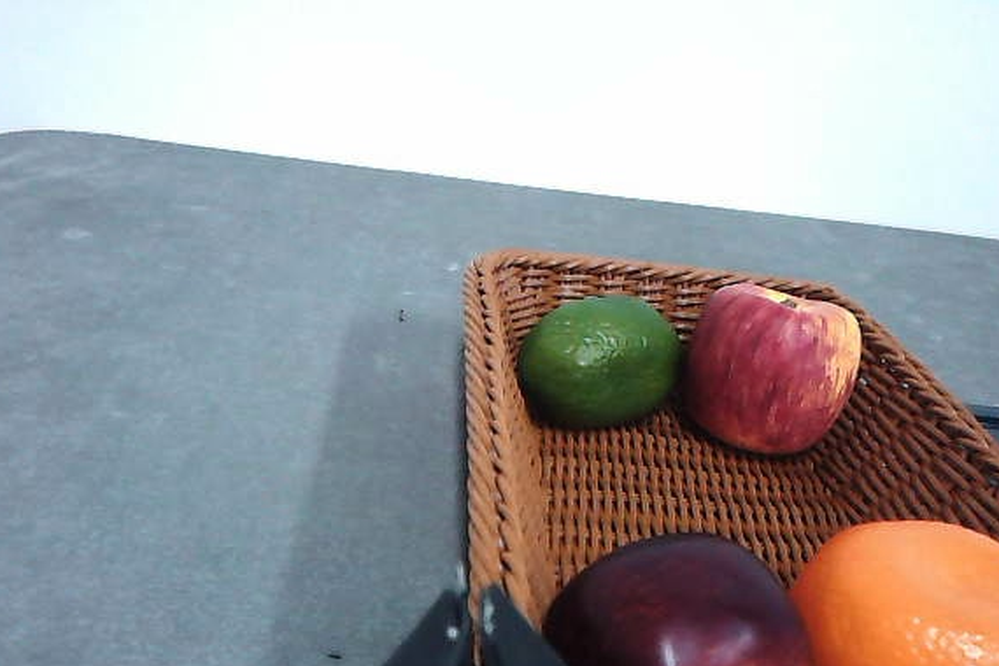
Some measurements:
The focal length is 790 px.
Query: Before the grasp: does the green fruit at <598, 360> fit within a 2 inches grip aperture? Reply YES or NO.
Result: NO
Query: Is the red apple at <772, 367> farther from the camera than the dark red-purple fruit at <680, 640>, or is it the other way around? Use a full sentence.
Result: Of the red apple at <772, 367> and the dark red-purple fruit at <680, 640>, the camera is farther from the red apple.
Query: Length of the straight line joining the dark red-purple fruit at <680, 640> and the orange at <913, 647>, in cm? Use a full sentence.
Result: The segment joining the dark red-purple fruit at <680, 640> and the orange at <913, 647> has a length of 6.4 centimetres.
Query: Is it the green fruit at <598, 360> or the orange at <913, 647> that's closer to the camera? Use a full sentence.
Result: Of the green fruit at <598, 360> and the orange at <913, 647>, nearest the camera position is the orange.
